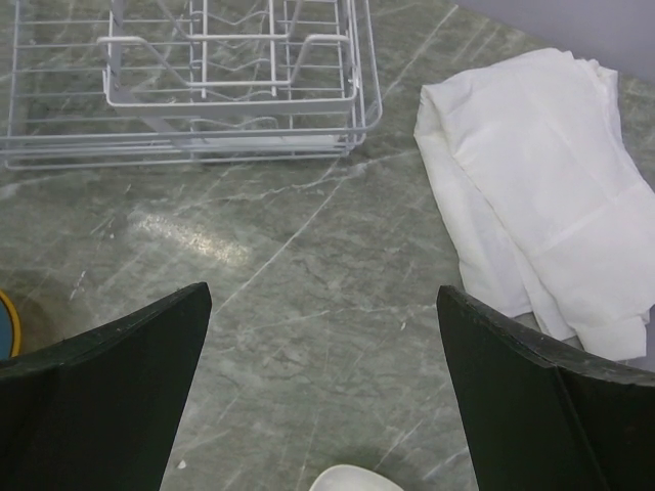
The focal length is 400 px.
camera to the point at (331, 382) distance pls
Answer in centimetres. 42.2 cm
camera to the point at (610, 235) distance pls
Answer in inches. 17.6 in
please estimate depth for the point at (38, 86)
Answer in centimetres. 45.6 cm
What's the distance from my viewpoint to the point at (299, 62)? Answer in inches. 19.2 in
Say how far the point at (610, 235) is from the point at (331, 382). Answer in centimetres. 35.0 cm
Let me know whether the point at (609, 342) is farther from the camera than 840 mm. nope
